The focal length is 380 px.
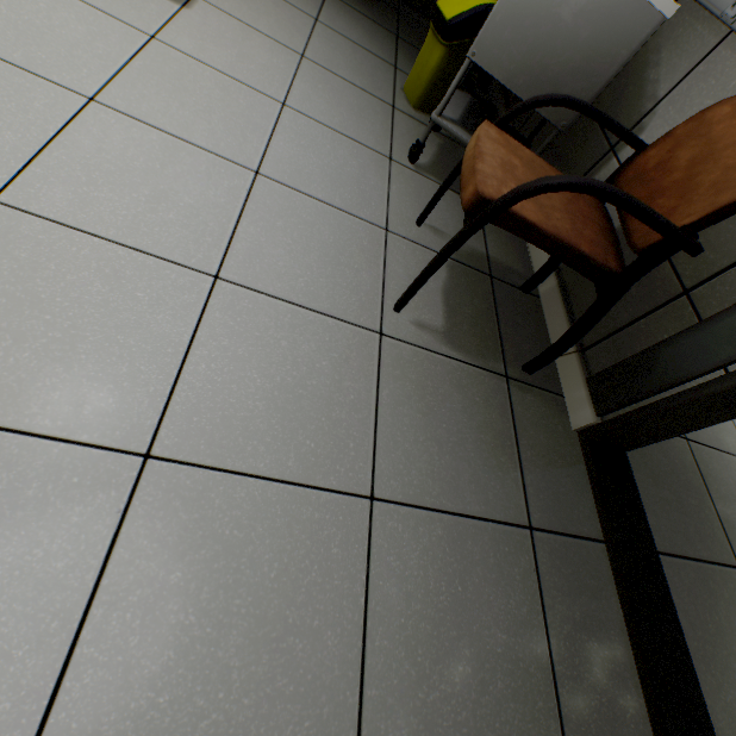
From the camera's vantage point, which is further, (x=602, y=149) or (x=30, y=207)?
(x=602, y=149)

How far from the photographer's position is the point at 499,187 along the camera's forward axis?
0.99 meters

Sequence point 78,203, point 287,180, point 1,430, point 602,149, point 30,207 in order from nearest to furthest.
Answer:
point 1,430
point 30,207
point 78,203
point 287,180
point 602,149

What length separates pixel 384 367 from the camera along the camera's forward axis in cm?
113

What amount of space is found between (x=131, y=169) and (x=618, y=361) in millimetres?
1638

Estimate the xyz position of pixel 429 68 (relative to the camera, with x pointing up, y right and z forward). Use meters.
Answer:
(1.53, 0.31, 1.93)

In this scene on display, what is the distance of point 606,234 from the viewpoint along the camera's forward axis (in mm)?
1167

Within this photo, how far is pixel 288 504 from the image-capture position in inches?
32.9

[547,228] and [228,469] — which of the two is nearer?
[228,469]

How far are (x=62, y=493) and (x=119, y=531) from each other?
0.12 meters

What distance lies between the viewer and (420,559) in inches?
35.8

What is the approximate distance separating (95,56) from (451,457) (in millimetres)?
1701

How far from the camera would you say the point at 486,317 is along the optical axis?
1474mm

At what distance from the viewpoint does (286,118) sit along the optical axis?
152 centimetres

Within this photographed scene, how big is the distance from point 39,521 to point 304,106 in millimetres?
1716

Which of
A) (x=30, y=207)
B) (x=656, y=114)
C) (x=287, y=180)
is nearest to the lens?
(x=30, y=207)

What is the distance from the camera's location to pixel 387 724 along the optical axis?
2.39ft

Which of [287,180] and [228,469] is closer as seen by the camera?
[228,469]

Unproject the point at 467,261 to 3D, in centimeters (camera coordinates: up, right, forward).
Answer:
(45, 42, 160)

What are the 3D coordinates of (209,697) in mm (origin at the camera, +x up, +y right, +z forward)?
(-548, -265, 637)

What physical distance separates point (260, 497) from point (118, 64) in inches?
58.3

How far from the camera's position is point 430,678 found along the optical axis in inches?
31.5

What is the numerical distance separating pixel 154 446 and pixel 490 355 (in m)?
1.08
